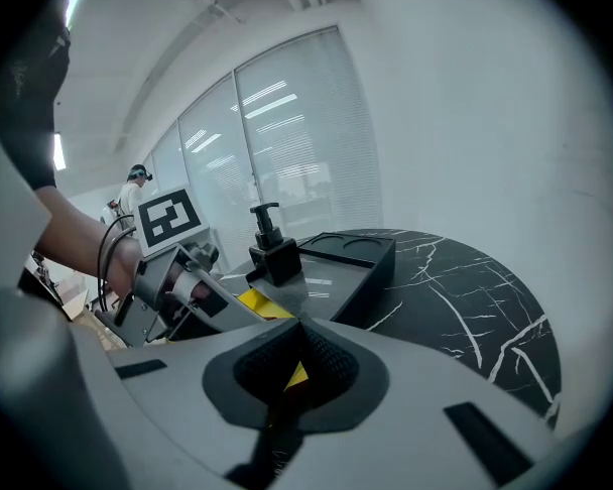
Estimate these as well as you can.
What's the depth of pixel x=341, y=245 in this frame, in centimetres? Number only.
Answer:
33.0
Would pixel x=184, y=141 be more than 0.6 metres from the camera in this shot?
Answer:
Yep
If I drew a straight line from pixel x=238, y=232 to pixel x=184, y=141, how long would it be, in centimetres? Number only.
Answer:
149.3
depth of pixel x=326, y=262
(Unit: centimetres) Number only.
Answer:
30.0
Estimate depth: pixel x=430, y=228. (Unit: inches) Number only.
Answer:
39.7
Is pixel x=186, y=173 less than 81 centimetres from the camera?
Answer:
Nope
